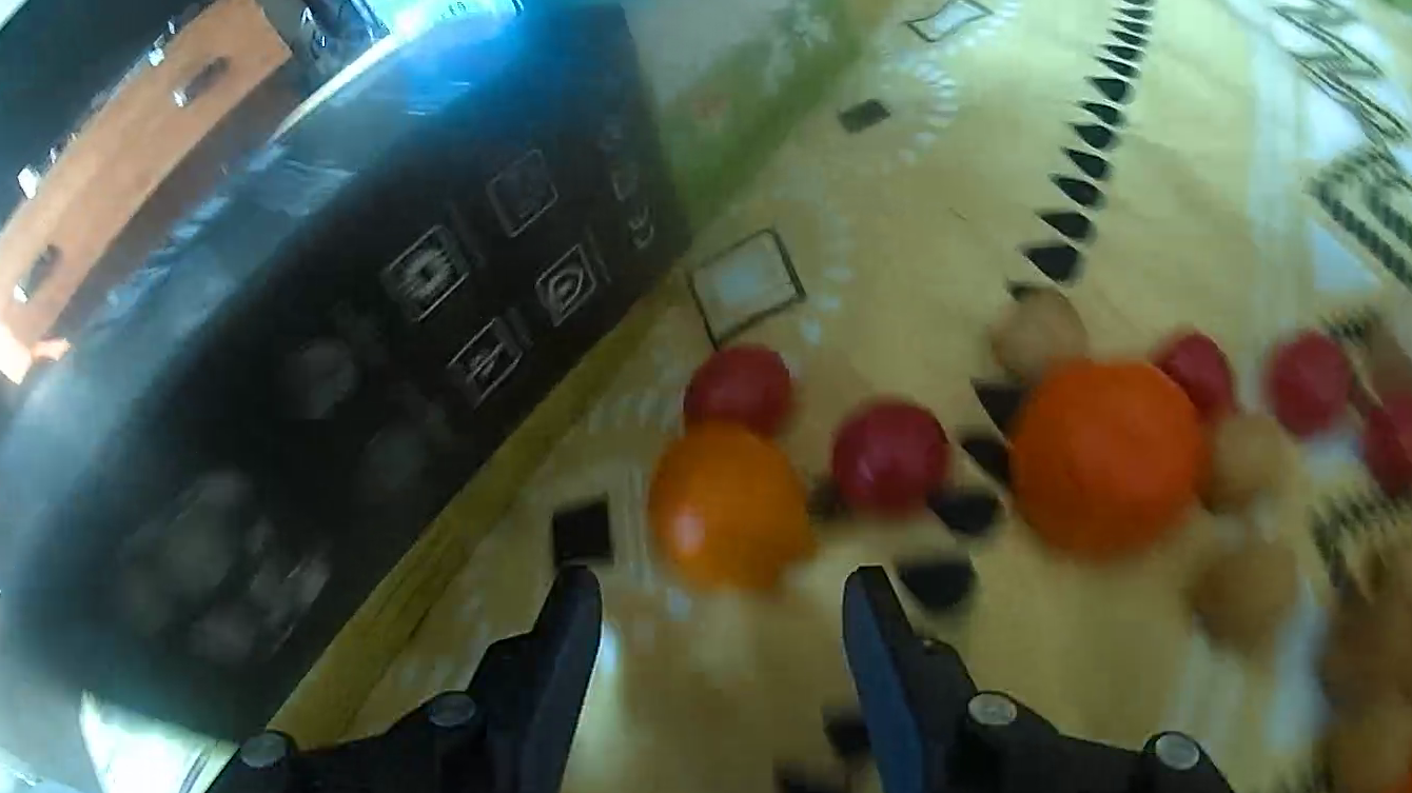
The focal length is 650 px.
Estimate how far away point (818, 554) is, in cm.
14.5
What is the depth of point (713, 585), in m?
0.144
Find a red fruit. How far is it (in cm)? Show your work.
Pixel: (883, 443)
Edge pixels: (832, 454), (950, 462)
Apparent size = sqrt((950 - 832)^2 + (462 - 454)^2) = 118 px
Actual size: about 2.6 cm
Distance = focal length * actual size / apparent size = 650 * 2.6 / 118 = 14.3 cm
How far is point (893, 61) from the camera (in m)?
0.249
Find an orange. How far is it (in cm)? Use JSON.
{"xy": [726, 507], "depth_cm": 13.5}
